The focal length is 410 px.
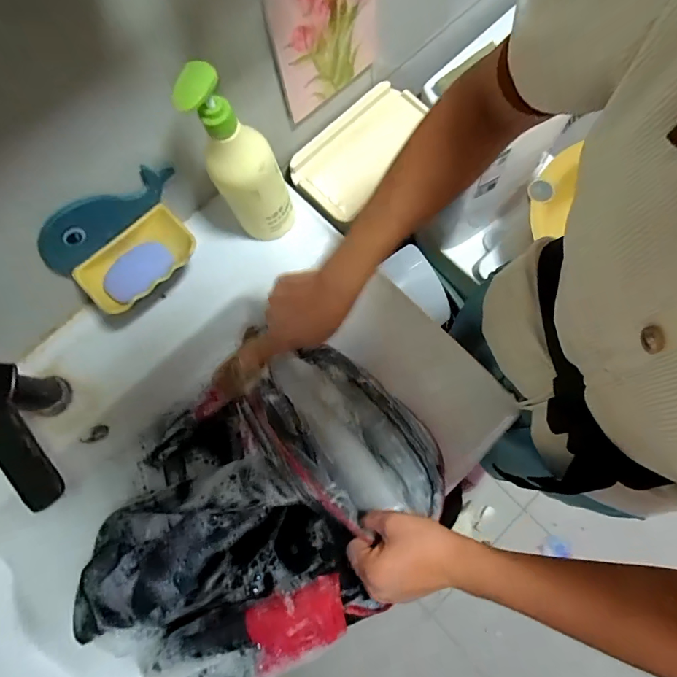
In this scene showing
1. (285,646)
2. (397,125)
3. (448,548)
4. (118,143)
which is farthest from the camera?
(397,125)

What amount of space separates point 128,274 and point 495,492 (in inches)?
44.01

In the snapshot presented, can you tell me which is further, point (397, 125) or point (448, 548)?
point (397, 125)

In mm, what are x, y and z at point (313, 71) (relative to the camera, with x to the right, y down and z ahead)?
(-27, -320, 528)

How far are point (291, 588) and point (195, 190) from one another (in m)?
0.471

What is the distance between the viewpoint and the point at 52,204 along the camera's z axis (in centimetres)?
46.0

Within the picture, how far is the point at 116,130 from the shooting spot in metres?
0.441

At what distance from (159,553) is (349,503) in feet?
0.811

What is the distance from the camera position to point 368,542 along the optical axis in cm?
38.4

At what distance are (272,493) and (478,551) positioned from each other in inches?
9.22

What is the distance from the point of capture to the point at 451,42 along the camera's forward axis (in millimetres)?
689

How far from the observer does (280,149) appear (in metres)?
0.602

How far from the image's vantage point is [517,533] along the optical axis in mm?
1178

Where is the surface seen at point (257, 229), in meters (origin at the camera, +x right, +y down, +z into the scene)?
(-0.096, -0.132, 0.530)

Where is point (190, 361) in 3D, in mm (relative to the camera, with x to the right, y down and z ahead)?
(-200, 34, 583)

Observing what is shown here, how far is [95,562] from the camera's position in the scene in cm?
44.8

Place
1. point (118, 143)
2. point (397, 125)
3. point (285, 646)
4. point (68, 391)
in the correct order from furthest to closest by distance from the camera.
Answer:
point (397, 125) → point (68, 391) → point (118, 143) → point (285, 646)

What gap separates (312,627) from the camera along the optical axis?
385 millimetres

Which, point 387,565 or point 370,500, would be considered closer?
point 387,565

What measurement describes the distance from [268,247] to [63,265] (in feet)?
0.764

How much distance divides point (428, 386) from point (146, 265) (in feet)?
1.164

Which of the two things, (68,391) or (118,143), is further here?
(68,391)

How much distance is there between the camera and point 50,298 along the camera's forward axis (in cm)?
51.2
